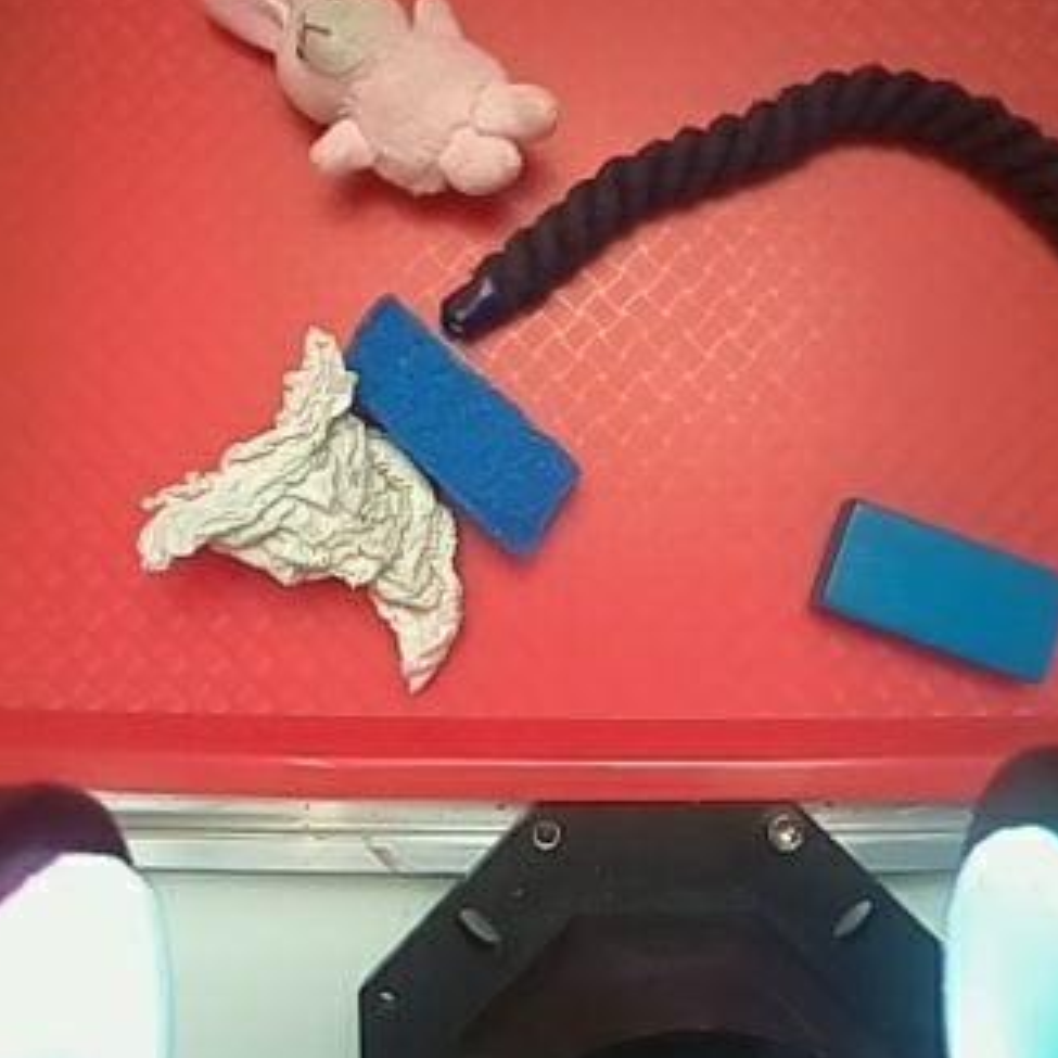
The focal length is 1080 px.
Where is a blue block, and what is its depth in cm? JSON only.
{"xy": [942, 590], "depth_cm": 27.8}
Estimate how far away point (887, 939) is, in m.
0.265
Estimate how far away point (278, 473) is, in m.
0.268
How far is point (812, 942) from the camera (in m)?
0.266
